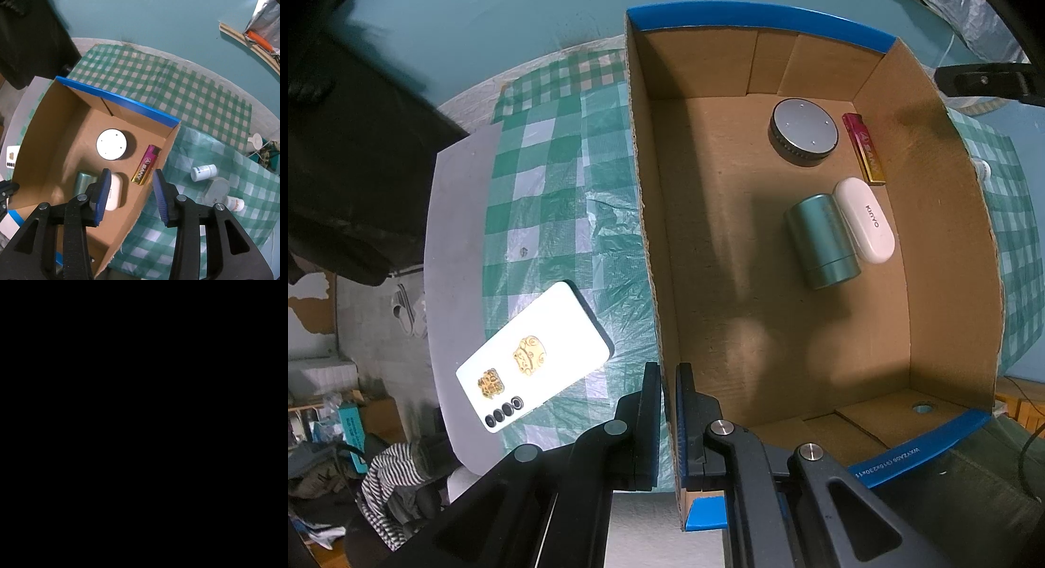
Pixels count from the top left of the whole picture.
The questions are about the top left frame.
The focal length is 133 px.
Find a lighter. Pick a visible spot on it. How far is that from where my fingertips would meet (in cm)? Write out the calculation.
Where the fingertips would meet: pixel (133, 175), depth ≈ 12.9 cm
Lighter: pixel (145, 165), depth ≈ 24.4 cm
Ahead = object depth − fingertip depth = 24.4 − 12.9 = 11.5 cm
Right of the fingertips ≈ 2.5 cm
Down from the fingertips ≈ 1.1 cm
Total distance = √(ahead² + right² + down²) = √(11.5² + 2.5² + 1.1²) = 11.8 cm
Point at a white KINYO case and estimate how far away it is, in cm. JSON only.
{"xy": [113, 192], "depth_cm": 22.5}
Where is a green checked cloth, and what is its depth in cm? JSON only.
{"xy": [180, 90], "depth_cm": 62.6}
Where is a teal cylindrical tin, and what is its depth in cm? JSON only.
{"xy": [85, 180], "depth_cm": 22.2}
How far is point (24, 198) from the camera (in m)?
0.207
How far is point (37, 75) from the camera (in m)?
0.715
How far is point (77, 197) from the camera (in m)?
0.076
